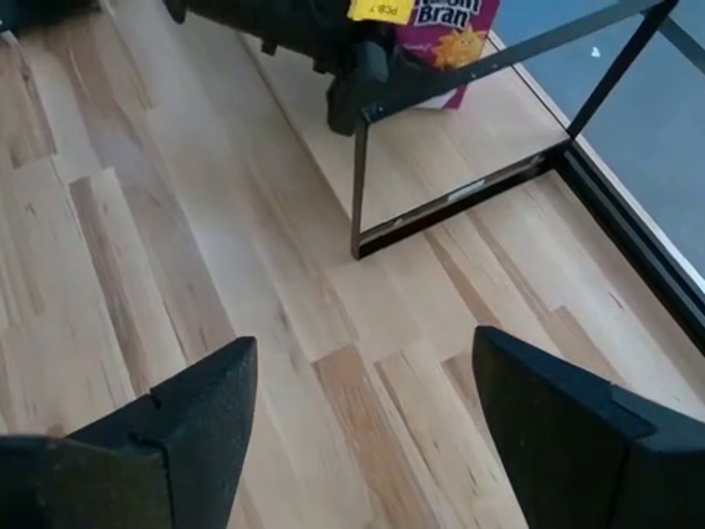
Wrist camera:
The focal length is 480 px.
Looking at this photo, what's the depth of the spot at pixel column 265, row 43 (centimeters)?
about 33.5cm
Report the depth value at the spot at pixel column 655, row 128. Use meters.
about 1.523m
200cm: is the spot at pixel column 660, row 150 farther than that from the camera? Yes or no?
no
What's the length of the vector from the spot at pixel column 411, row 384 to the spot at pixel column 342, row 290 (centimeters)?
about 9.2cm
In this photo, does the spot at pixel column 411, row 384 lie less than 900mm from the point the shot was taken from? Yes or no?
yes
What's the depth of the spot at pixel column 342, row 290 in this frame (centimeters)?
about 39.4cm
